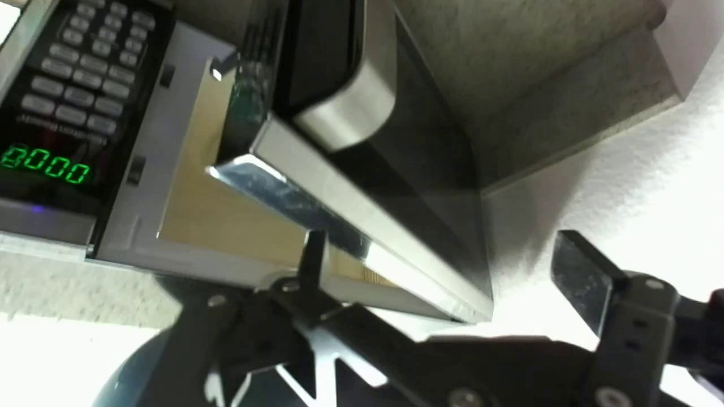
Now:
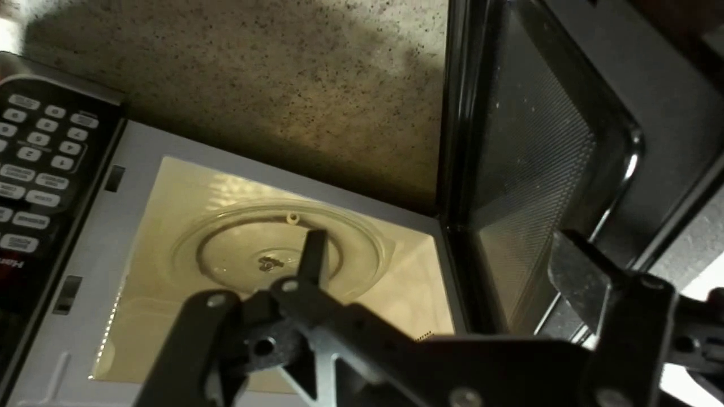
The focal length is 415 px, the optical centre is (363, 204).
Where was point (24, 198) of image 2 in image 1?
[101, 86]
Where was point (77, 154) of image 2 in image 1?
[140, 52]
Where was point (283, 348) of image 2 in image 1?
on the gripper
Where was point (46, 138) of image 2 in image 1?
[113, 34]
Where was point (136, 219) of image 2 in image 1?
[185, 114]
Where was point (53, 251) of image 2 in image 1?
[127, 134]
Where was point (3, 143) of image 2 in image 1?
[80, 36]
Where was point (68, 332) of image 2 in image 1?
[138, 200]
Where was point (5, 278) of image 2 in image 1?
[95, 152]
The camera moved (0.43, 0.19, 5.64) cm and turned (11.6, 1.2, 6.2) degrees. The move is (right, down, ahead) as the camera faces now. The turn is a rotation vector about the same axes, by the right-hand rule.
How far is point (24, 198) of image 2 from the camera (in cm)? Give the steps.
Same point in image 1: (101, 86)
Lens distortion: small
Corrected for the turn = (101, 86) rotated by (-11.6, -1.2, -6.2) degrees = (90, 200)
Shift in x = 90 - 24 = 66 px
Pixels from centre = 90 - 363 = -273 px
Depth = (focal length × move right - pixels from centre × move ahead) / shift = (415 × 0.43 - (-273) × 5.64) / 66 = (178.45 - (-1539.72)) / 66 = 1718.17 / 66 = 26.0 cm
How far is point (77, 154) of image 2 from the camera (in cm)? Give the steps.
Same point in image 1: (140, 52)
Lens distortion: small
Corrected for the turn = (140, 52) rotated by (-11.6, -1.2, -6.2) degrees = (129, 165)
Shift in x = 129 - 77 = 52 px
Pixels from centre = 129 - 363 = -234 px
Depth = (focal length × move right - pixels from centre × move ahead) / shift = (415 × 0.43 - (-234) × 5.64) / 52 = (178.45 - (-1319.76)) / 52 = 1498.21 / 52 = 28.8 cm
